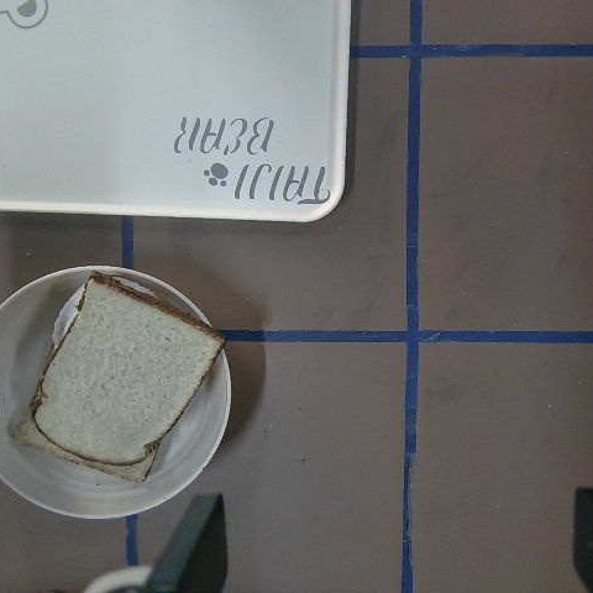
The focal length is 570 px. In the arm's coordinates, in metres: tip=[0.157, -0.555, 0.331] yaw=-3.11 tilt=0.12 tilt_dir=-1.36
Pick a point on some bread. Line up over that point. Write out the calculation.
Bread: at (132, 358)
Spot straight below the gripper: (377, 364)
Offset right in the image ≈ -0.191 m
Offset up in the image ≈ 0.015 m
Image right, in the arm's axes = (cos(yaw), sin(yaw)) = (cos(-3.11), sin(-3.11)) = (-1.000, -0.032)
Image up, in the arm's axes = (-sin(yaw), cos(yaw)) = (0.032, -1.000)
Move = offset right * image right + offset up * image up = -0.191 * (-1.000, -0.032) + 0.015 * (0.032, -1.000) = (0.191, -0.009) m
New position = tip + move = (0.157, -0.555) + (0.191, -0.009) = (0.348, -0.564) m
Distance to move = sqrt(0.191^2 + (-0.009)^2) = 0.191 m
Lined up to begin with (within 0.02 m)? 0.191 >= 0.02, so no
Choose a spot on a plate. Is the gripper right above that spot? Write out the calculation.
Plate: at (14, 340)
Spot straight below the gripper: (377, 364)
Offset right in the image ≈ -0.295 m
Offset up in the image ≈ 0.030 m
Image right, in the arm's axes = (cos(yaw), sin(yaw)) = (cos(-3.11), sin(-3.11)) = (-1.000, -0.032)
Image up, in the arm's axes = (-sin(yaw), cos(yaw)) = (0.032, -1.000)
Move = offset right * image right + offset up * image up = -0.295 * (-1.000, -0.032) + 0.030 * (0.032, -1.000) = (0.296, -0.021) m
New position = tip + move = (0.157, -0.555) + (0.296, -0.021) = (0.453, -0.576) m
Distance to move = sqrt(0.296^2 + (-0.021)^2) = 0.297 m
Lined up (within 0.02 m)? 0.297 >= 0.02, so no
